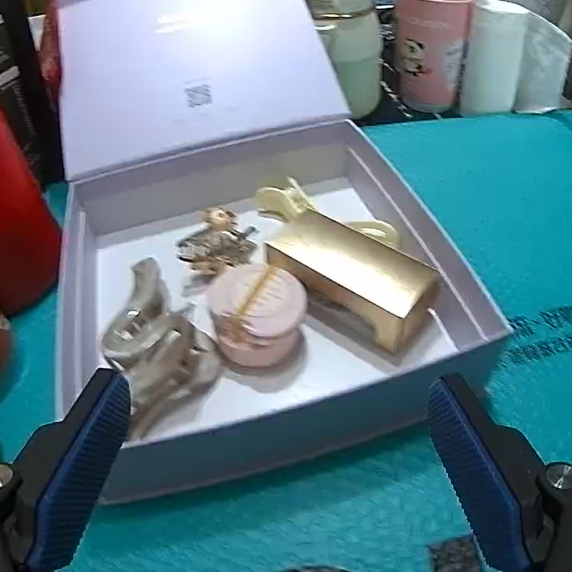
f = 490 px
**If this photo were flipped upside down, would the cream clip at 284,198 appear below the round pink compact?**
yes

**If the image's left-right axis were kept as is, which side of the mint flask would the white roll be on: left or right?**
right

**With fake shallow focus locked on the nearest part of the scene, which of the mint flask or the round pink compact would look softer?**
the mint flask

**Placing a thin print of this photo face down on a lightbox and looking down through the paper, which side would the white roll appear on: left or right?**
left

**Setting something down next to the round pink compact but not between the round pink compact and the mint flask, which side of the round pink compact should it go, right or left?**
left

**If the camera's far clipping plane were pulled steadily inward, which of the mint flask or the round pink compact would get clipped first?**
the mint flask

